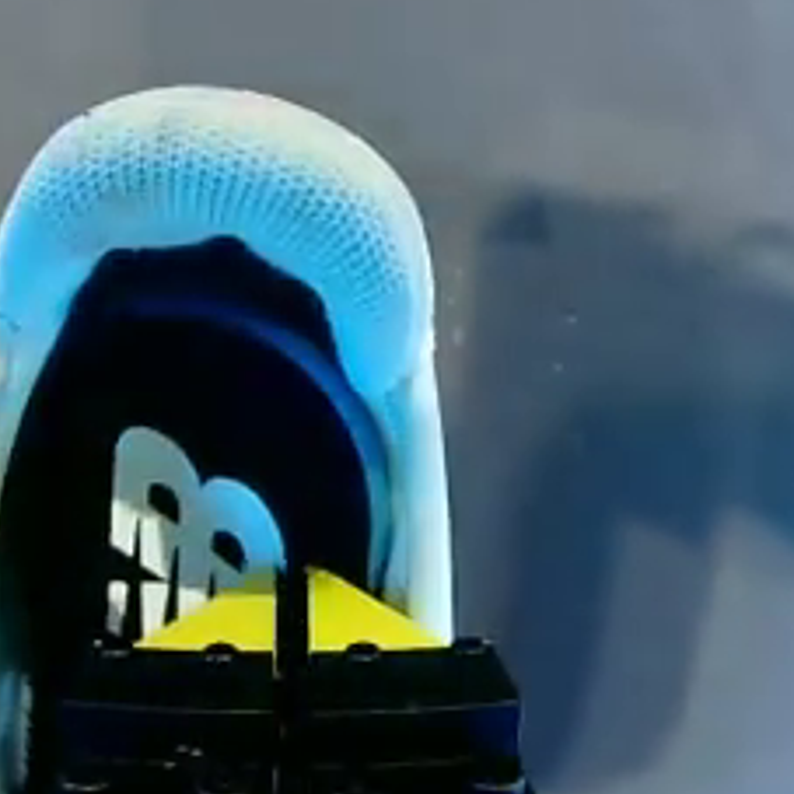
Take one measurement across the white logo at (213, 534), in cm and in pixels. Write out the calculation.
Real size ~ 2.6 cm
Edges: (110, 530), (281, 537)
Apparent size = sqrt((281 - 110)**2 + (537 - 530)**2) = 171 px
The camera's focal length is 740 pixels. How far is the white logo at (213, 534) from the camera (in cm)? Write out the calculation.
Distance from the camera = focal length * real size / apparent size = 740 * 2.6 / 171 = 11.3 cm
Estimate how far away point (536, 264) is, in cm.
19.9
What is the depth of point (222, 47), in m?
0.190
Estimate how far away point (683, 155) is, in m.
0.216
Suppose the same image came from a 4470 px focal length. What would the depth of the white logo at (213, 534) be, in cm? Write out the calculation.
Distance from the camera = focal length * real size / apparent size = 4470 * 2.6 / 171 = 68.0 cm
